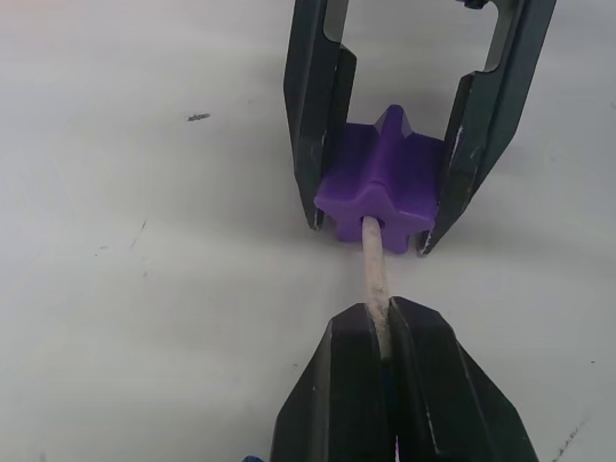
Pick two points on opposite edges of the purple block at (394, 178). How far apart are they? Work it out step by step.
Physical span ≈ 2.9 cm
Endpoints: (331, 164), (435, 187)
Apparent span = √((435 − 331)² + (187 − 164)²) = 107 px
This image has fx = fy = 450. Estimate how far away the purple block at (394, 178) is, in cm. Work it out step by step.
Depth = focal length × physical span ÷ apparent span = 450 × 2.9 ÷ 107 = 12.2 cm
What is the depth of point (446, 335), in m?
0.076
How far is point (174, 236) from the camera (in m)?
0.142
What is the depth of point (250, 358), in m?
0.124
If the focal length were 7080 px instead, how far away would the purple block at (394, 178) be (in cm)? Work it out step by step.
Depth = focal length × physical span ÷ apparent span = 7080 × 2.9 ÷ 107 = 191.9 cm
